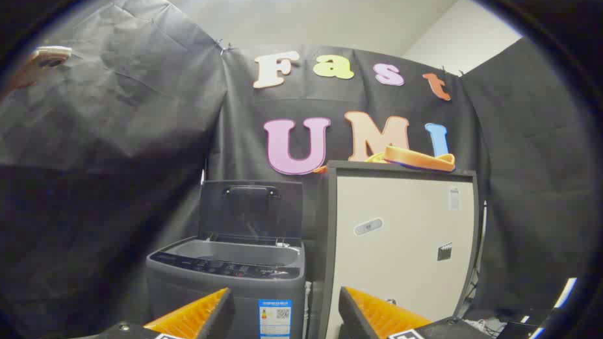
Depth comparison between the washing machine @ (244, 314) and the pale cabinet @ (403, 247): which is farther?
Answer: pale cabinet
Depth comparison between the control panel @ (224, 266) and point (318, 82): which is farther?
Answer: point (318, 82)
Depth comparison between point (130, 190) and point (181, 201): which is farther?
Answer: point (181, 201)
